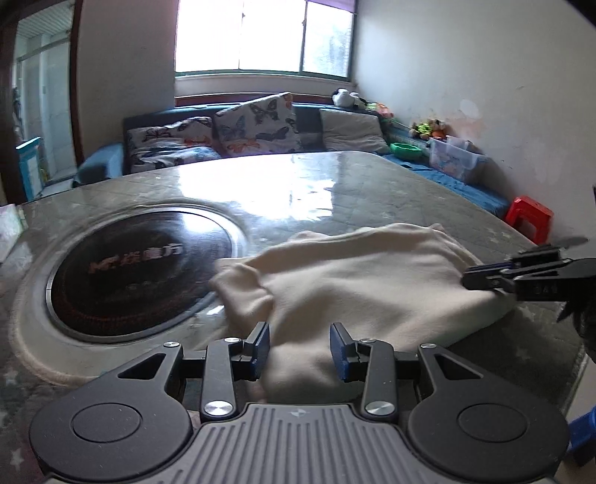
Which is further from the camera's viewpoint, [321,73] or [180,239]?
[321,73]

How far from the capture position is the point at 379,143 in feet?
7.085

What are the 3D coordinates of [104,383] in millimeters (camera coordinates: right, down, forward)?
(-57, 35, 61)

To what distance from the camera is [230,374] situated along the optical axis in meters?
0.079

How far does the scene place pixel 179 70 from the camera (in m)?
2.022

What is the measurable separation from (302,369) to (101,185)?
551 millimetres

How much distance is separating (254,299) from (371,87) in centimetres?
321.4

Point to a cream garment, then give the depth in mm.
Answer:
(357, 286), 211 mm

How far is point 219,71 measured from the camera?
2200mm

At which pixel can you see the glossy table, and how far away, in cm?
(260, 185), 44.5 cm

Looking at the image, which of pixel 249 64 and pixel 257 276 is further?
pixel 249 64

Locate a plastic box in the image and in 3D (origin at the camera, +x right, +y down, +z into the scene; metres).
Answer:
(452, 158), at (1.158, -0.791, 1.767)

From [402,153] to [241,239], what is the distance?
2.113 meters

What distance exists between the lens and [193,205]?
37.6 cm

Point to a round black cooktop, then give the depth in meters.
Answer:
(141, 267), 0.253 meters

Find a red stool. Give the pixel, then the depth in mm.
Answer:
[529,218], 1253 mm

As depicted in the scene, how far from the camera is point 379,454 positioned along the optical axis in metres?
0.046

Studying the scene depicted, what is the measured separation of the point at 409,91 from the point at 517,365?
9.194ft

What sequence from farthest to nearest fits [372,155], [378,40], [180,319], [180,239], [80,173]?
1. [378,40]
2. [80,173]
3. [372,155]
4. [180,239]
5. [180,319]

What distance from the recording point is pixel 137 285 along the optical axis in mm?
233

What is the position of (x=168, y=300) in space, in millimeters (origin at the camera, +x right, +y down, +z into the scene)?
(-114, 32, 221)

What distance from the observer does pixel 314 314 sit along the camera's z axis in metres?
0.184
